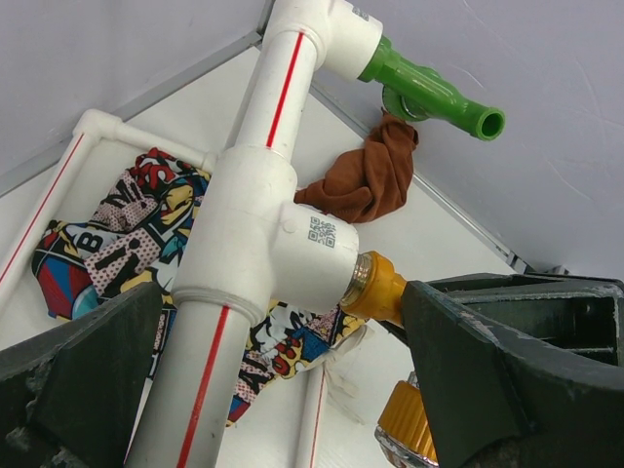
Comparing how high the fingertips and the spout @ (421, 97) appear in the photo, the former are lower.
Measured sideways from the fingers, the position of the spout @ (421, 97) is 8.6 centimetres to the right.
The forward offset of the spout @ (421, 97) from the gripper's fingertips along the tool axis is 14.7 centimetres.
